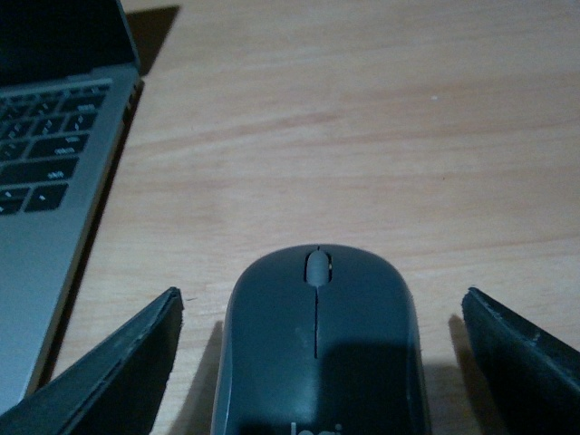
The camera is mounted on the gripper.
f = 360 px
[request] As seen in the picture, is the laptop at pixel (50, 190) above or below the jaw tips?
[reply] above
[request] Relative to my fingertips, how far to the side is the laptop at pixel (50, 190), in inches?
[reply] 4.7 inches left
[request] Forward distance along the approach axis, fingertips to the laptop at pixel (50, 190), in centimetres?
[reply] approx. 7.3 centimetres
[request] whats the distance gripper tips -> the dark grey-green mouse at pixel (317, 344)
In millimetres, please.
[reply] approx. 16 millimetres
